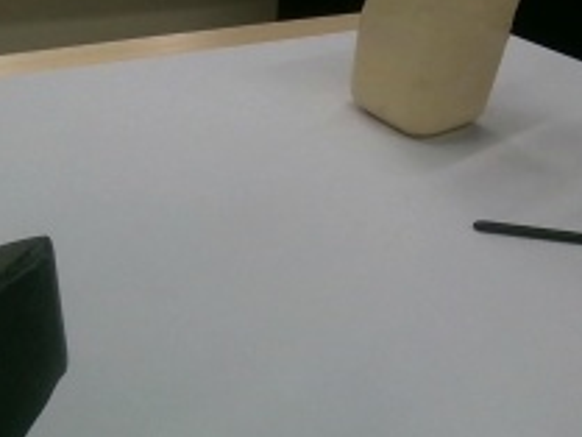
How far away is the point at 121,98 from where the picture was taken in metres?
0.419

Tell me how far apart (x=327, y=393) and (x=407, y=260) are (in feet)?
0.324

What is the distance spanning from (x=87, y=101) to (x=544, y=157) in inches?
12.46

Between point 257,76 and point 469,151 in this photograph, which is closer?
point 469,151

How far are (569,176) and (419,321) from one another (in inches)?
7.89

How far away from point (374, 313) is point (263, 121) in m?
0.192

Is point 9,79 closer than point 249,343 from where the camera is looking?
No

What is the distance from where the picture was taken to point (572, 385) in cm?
24.7

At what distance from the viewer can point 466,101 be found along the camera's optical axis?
420 mm

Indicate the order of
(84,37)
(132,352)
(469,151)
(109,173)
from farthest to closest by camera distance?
(84,37) → (469,151) → (109,173) → (132,352)

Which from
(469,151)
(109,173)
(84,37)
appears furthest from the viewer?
(84,37)

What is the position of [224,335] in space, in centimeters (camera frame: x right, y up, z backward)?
(-2.7, -4.8, -24.6)

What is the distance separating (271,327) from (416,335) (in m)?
0.062

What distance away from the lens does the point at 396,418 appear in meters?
0.222

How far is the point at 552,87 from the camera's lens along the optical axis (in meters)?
0.543

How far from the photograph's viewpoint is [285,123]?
1.366 ft

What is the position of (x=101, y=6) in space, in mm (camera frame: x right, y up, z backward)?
(-485, 542, -1542)

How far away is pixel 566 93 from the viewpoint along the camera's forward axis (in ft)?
1.751

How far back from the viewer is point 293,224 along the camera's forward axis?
1.039 ft

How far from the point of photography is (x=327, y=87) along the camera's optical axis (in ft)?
1.572

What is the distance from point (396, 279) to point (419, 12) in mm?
183

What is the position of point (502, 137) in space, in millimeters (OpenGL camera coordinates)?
(154, 59, -439)

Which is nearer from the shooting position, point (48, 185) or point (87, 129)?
point (48, 185)
